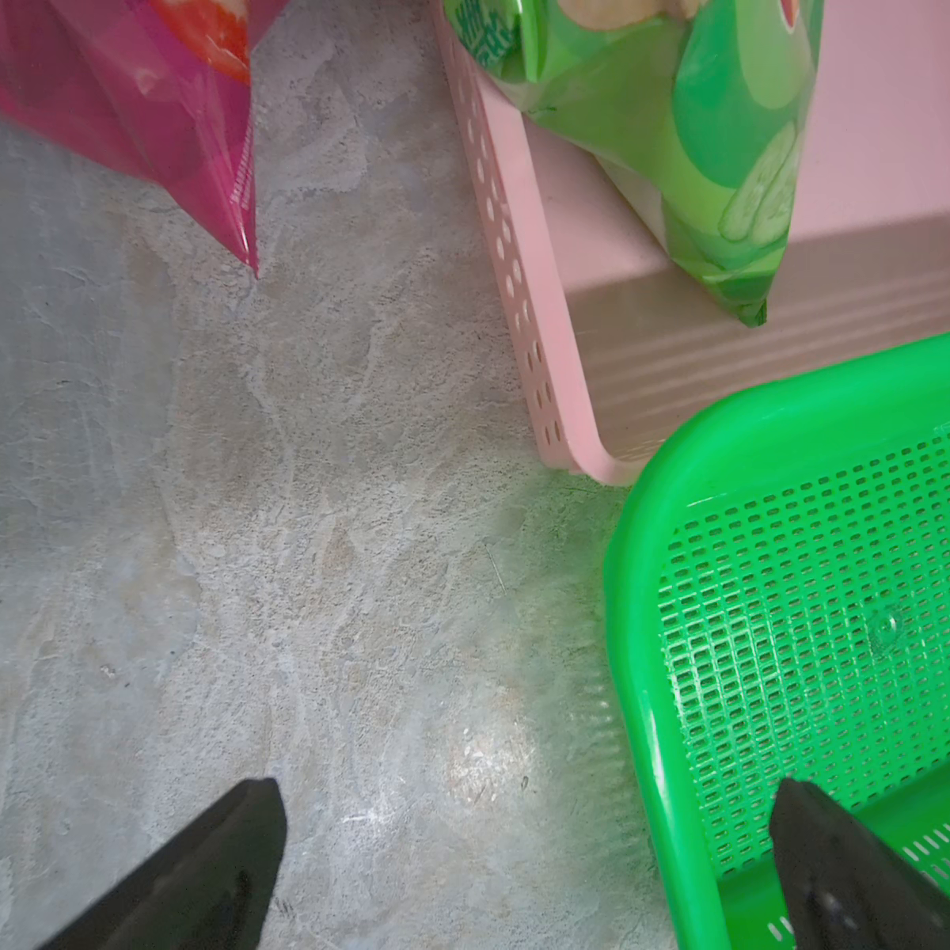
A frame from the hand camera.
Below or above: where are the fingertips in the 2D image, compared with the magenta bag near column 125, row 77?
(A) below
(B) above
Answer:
A
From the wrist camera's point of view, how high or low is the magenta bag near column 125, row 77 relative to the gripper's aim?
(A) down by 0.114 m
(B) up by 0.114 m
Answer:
B
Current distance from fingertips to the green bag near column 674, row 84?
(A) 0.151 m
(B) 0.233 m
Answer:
A
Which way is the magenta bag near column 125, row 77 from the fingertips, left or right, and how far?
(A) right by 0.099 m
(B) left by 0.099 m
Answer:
B
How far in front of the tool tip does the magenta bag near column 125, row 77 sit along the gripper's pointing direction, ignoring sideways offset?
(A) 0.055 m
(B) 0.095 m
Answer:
B
